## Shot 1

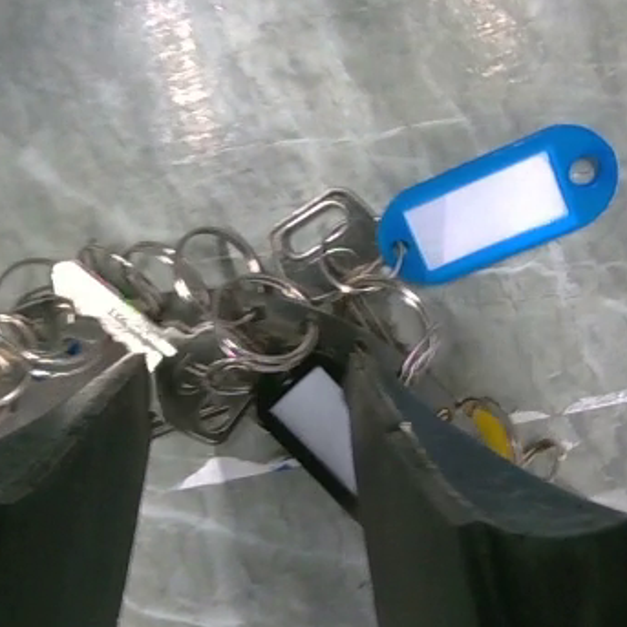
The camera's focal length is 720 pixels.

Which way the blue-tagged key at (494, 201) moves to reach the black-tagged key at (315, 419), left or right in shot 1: left.
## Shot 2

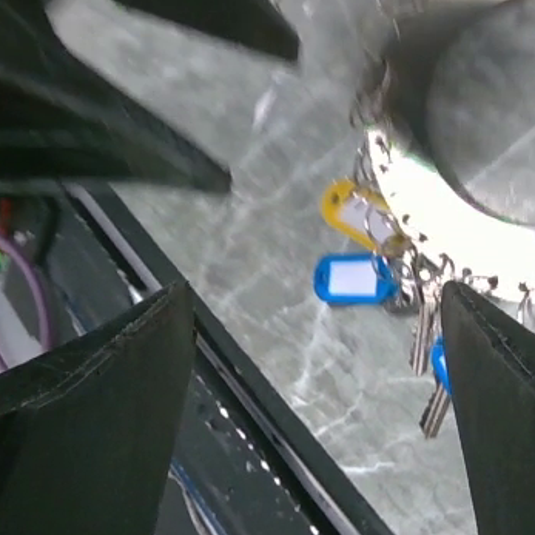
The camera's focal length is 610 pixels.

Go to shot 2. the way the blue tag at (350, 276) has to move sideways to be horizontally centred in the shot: left.
